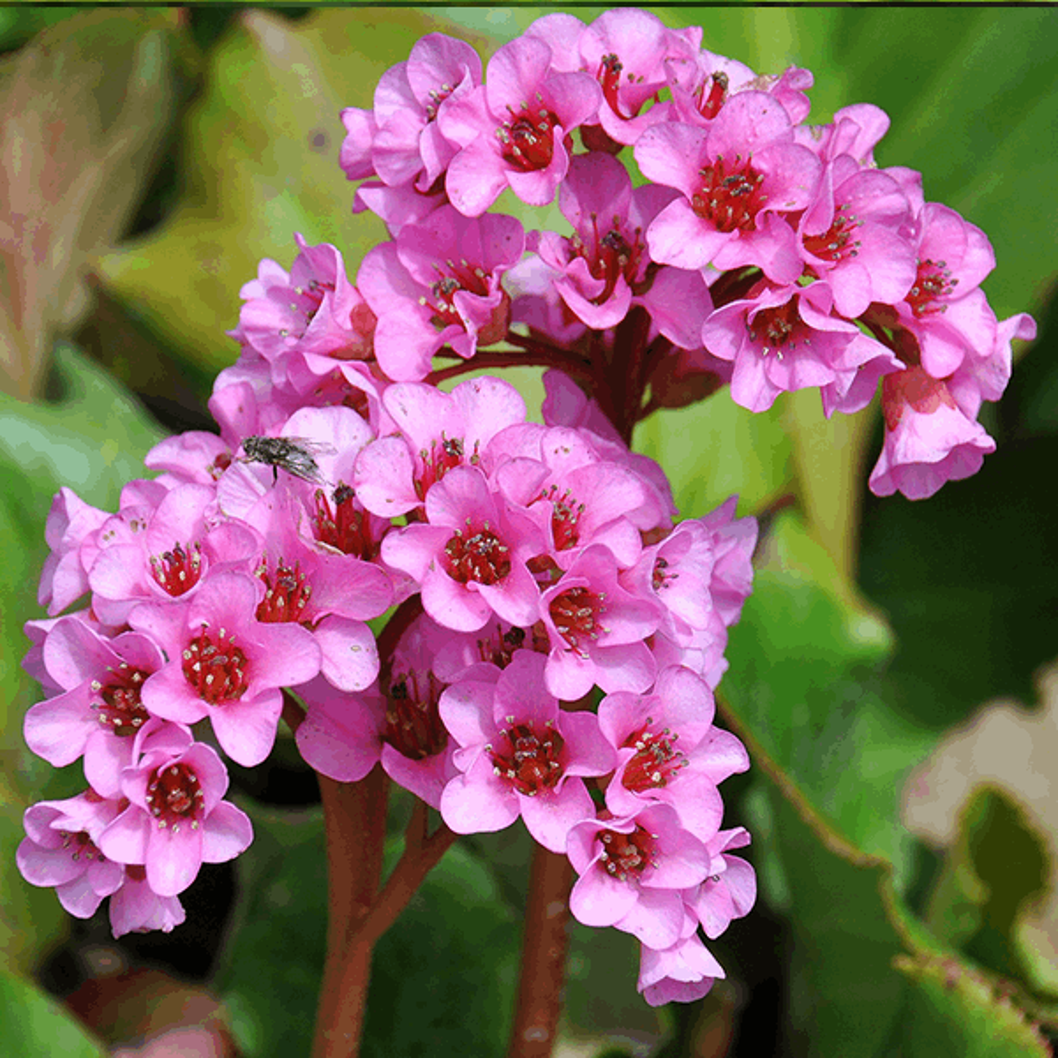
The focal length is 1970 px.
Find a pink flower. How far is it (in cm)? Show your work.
Position in the image: (519, 755)
Opposite edges: (492, 681), (554, 850)
Apparent size = √((554 − 492)² + (850 − 681)²) = 180 px
Real size ≈ 2.0 cm
Distance from the camera = focal length × real size ÷ apparent size = 1970 × 2.0 ÷ 180 = 21.9 cm
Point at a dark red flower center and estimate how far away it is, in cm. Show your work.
Position in the image: (415, 716)
Opposite edges: (413, 672), (417, 759)
Apparent size = √((417 − 413)² + (759 − 672)²) = 87 px
Real size ≈ 1.0 cm
Distance from the camera = focal length × real size ÷ apparent size = 1970 × 1.0 ÷ 87 = 22.6 cm
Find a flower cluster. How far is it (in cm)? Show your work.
Position in the image: (491, 489)
Opposite edges: (81, 912), (864, 108)
Apparent size = √((864 − 81)² + (912 − 108)²) = 1122 px
Real size ≈ 12.7 cm
Distance from the camera = focal length × real size ÷ apparent size = 1970 × 12.7 ÷ 1122 = 22.3 cm
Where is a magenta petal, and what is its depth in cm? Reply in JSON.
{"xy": [478, 803], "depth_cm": 21.5}
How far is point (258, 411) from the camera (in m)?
0.235
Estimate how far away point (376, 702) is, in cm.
23.1
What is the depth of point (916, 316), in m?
0.235
